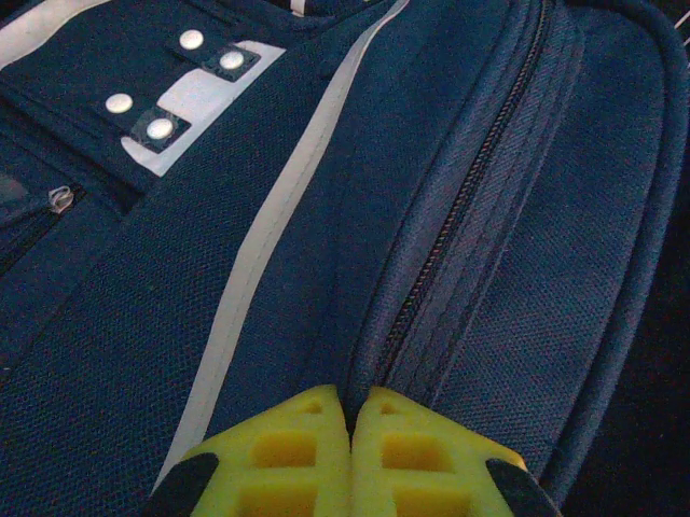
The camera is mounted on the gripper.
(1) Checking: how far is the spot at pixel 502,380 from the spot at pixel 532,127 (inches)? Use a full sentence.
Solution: distance from the spot at pixel 502,380 to the spot at pixel 532,127 is roughly 2.4 inches
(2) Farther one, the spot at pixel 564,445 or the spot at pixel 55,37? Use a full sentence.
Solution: Of the spot at pixel 564,445 and the spot at pixel 55,37, the more remote from the camera is the spot at pixel 55,37.
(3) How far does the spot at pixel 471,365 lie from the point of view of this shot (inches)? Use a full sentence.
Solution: From the viewpoint of this photo, the spot at pixel 471,365 is 3.8 inches away.
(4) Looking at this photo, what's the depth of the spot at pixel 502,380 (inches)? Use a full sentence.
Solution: The camera is separated from the spot at pixel 502,380 by 3.8 inches.
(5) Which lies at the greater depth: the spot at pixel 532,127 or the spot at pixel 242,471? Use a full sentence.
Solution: Out of the spot at pixel 532,127 and the spot at pixel 242,471, the one further from the camera is the spot at pixel 532,127.
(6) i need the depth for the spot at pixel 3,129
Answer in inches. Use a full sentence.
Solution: The spot at pixel 3,129 is at a depth of 8.7 inches.
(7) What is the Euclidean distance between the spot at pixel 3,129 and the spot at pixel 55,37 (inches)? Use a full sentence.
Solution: In the real scene, the spot at pixel 3,129 and the spot at pixel 55,37 are separated by 2.7 inches, point to point.
